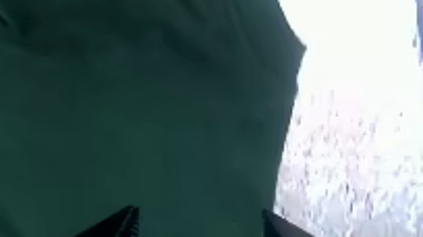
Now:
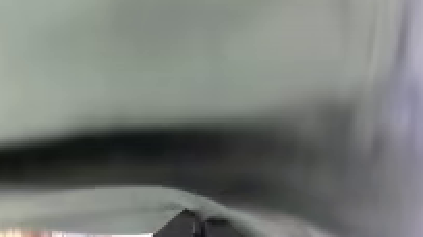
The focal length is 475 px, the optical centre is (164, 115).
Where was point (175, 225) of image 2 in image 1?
on the gripper
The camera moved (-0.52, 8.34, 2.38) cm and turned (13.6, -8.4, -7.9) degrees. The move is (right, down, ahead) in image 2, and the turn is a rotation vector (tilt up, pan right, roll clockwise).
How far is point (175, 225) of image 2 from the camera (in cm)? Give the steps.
Same point in image 1: it moves with the camera, so can't triangulate
Depth ≈ 14.2 cm
